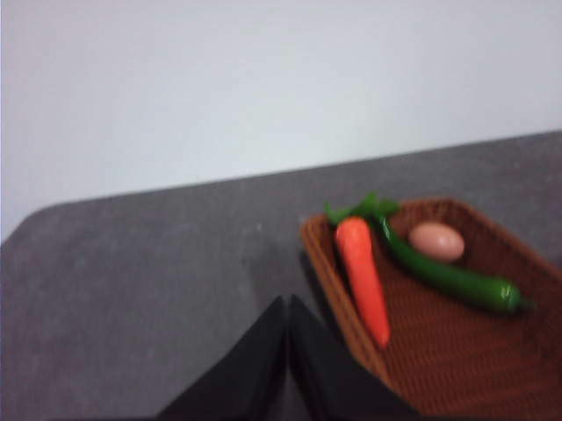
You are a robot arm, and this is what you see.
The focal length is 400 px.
**Can you tell how far pixel (x=339, y=182) is from the camera? Tell me briefly.**
Pixel (x=339, y=182) sits 70.1 centimetres from the camera.

**For this image, determine the depth of pixel (x=165, y=284). Tell me briefly.**
The depth of pixel (x=165, y=284) is 48.1 centimetres.

**What is the depth value of the carrot at pixel (x=362, y=276)? Tell me briefly.**
The carrot at pixel (x=362, y=276) sits 38.5 centimetres from the camera.

**What is the distance between the camera and the green pepper at pixel (x=439, y=273)? Tell me briefly.**
In camera coordinates, the green pepper at pixel (x=439, y=273) has a depth of 39.9 centimetres.

**Is the egg at pixel (x=436, y=241) farther from the camera than the wicker basket at pixel (x=457, y=352)?**
Yes

**Between pixel (x=150, y=342) and pixel (x=257, y=169), which is further from where the shot was taken? Tell me briefly.**
Between pixel (x=257, y=169) and pixel (x=150, y=342), the greater distance from the camera belongs to pixel (x=257, y=169).

**Pixel (x=204, y=338) — depth? Tell me briefly.**
Relative to the camera, pixel (x=204, y=338) sits at a depth of 39.6 centimetres.

**need distance the carrot at pixel (x=362, y=276) to the green pepper at pixel (x=439, y=273)
Tell me briefly.**
The carrot at pixel (x=362, y=276) and the green pepper at pixel (x=439, y=273) are 8.1 centimetres apart.

